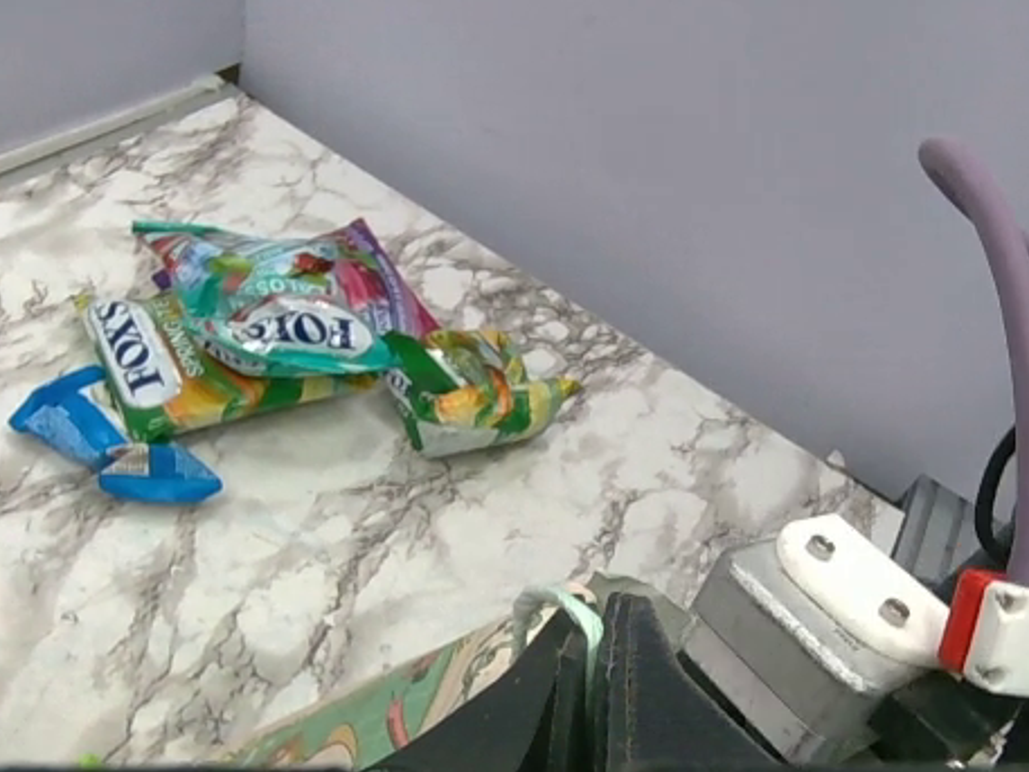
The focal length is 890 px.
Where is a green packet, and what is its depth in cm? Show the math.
Pixel: (464, 392)
Edges: (394, 396), (578, 381)
Span in the image = sqrt((578 - 394)^2 + (396 - 381)^2) = 185 px
Real span ≈ 13.2 cm
Depth = focal length * real span / span in the image = 890 * 13.2 / 185 = 63.5 cm
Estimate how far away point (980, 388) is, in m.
0.720
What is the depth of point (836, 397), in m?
0.781
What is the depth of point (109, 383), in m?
0.531
